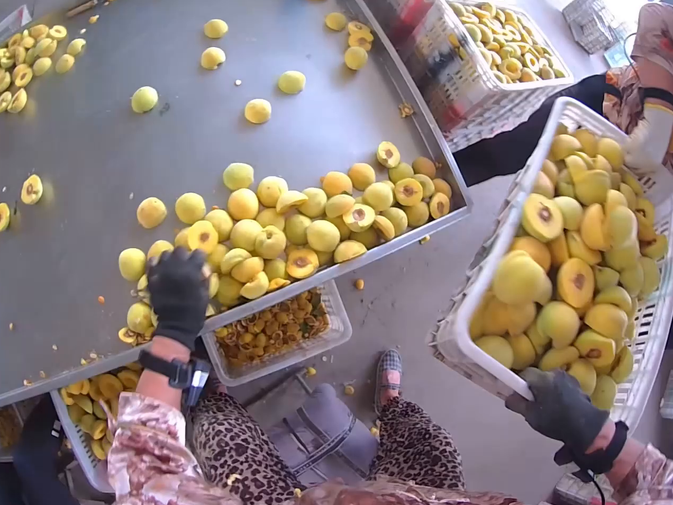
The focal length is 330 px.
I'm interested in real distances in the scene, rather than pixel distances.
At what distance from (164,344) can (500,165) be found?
1.027 metres

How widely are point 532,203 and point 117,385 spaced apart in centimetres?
95.7

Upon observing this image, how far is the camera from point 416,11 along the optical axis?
0.803 m

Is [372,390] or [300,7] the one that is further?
[372,390]

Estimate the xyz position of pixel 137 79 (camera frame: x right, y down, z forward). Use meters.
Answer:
(-0.521, -0.435, 0.636)

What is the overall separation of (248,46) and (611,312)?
3.229 feet

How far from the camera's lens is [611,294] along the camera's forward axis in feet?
1.136

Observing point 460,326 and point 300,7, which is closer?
point 460,326

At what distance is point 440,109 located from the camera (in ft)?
3.081

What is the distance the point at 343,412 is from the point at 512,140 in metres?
0.962

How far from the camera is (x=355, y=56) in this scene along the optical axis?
753mm

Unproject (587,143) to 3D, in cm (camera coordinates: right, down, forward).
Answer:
(50.1, -21.0, 48.0)

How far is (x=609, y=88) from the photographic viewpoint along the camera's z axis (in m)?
0.553

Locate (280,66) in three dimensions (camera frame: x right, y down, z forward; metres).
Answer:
(-0.153, -0.490, 0.756)

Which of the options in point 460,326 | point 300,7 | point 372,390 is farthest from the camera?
point 372,390

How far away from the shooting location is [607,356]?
32.0 centimetres

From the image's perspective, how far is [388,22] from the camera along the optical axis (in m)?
0.931

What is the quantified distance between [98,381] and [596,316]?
41.06 inches

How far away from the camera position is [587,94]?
624 millimetres

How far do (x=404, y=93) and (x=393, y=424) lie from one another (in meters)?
0.929

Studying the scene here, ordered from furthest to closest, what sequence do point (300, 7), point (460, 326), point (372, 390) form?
1. point (372, 390)
2. point (300, 7)
3. point (460, 326)

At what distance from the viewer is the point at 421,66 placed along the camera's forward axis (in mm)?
904
